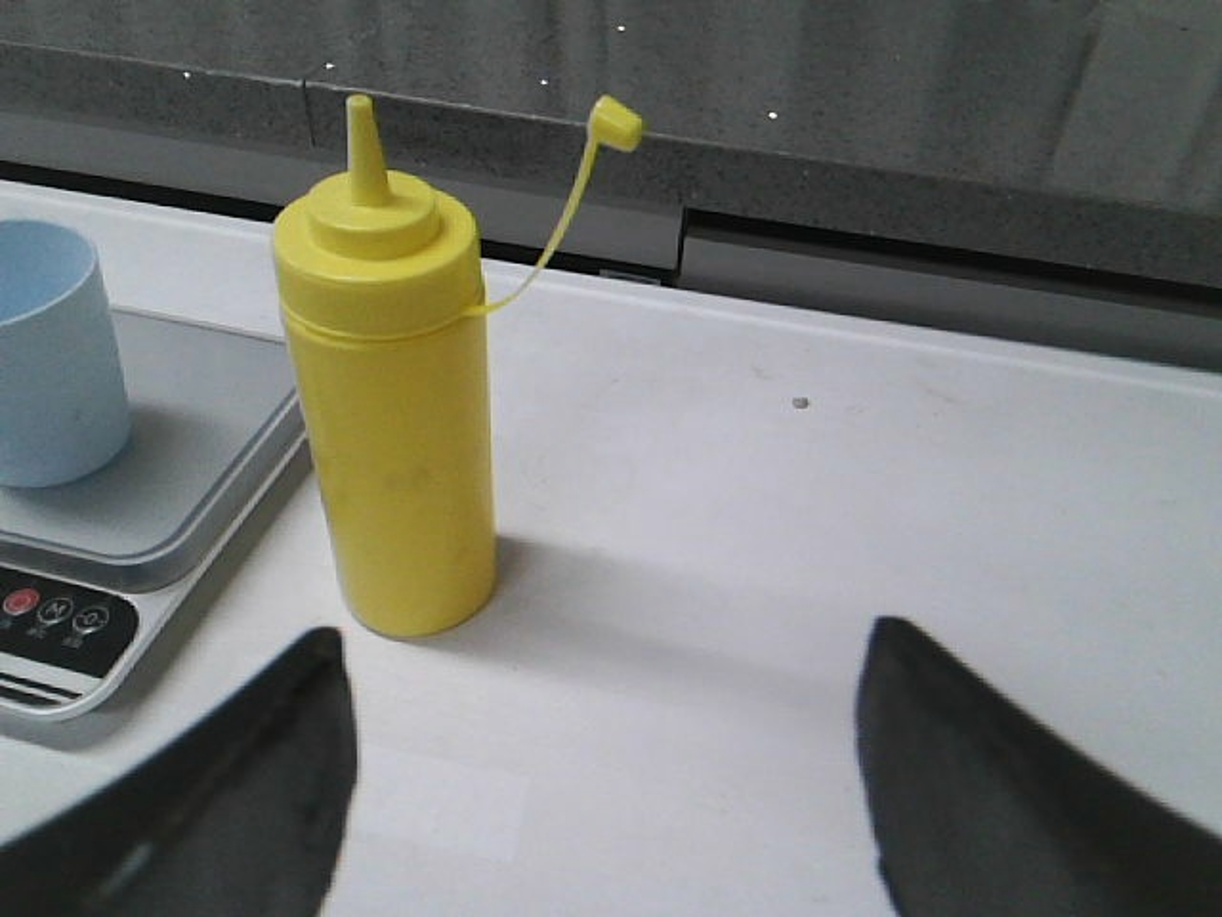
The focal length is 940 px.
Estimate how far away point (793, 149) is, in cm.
49.6
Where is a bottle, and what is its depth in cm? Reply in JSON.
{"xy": [384, 310], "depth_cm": 25.8}
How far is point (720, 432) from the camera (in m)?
0.468
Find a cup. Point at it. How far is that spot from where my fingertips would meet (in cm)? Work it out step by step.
Where the fingertips would meet: pixel (628, 695), depth: about 11.7 cm
Cup: pixel (65, 419), depth: about 34.5 cm
Forward = object depth - fingertip depth = 34.5 - 11.7 = 22.8 cm
Right of the fingertips: about -19.9 cm
Down from the fingertips: about -3.8 cm
Straight-line distance = sqrt(forward^2 + right^2 + down^2) = sqrt(22.8^2 + (-19.9)^2 + (-3.8)^2) = 30.5 cm
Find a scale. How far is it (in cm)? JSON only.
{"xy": [104, 553], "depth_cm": 34.5}
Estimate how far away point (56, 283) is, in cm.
36.6
